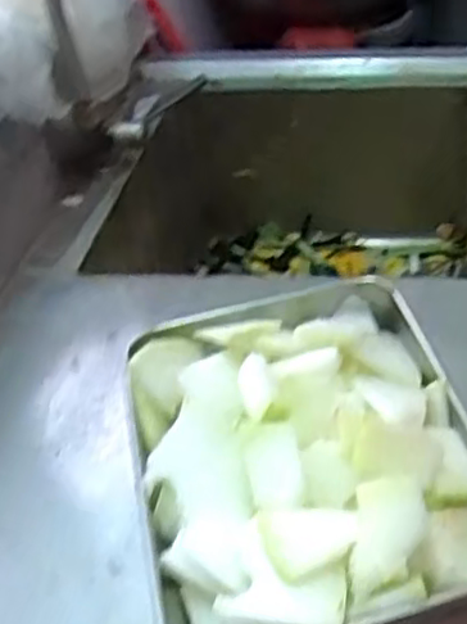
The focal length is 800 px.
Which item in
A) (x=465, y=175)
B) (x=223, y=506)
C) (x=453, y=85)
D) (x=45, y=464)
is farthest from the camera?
(x=465, y=175)

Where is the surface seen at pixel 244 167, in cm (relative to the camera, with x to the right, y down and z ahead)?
(1.6, -17.9, 101.4)

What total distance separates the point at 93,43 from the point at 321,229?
0.402 m

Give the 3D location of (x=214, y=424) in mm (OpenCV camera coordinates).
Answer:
(-10, 65, 467)

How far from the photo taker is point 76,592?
1.583 ft

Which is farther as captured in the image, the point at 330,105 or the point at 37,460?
the point at 330,105

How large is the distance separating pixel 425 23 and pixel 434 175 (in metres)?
0.405

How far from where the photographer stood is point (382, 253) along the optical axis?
40.60 inches

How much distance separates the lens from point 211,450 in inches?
18.06

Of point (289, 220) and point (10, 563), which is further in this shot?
point (289, 220)

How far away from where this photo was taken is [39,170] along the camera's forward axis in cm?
76.2

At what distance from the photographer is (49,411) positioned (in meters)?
0.608

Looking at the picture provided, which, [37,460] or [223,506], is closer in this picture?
[223,506]

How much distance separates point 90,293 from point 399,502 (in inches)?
14.29

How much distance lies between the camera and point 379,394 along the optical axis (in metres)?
0.477

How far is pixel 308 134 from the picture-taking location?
0.968m

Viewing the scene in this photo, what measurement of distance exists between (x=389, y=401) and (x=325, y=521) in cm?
9.1

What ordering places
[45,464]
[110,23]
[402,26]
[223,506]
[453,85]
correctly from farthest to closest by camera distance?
[402,26] → [453,85] → [110,23] → [45,464] → [223,506]

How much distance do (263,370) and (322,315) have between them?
92 mm

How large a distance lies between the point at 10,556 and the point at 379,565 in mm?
247

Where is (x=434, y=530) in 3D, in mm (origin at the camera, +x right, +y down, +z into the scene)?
(110, 120, 424)

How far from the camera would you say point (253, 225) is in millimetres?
1095

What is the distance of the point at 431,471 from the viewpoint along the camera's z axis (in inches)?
17.28
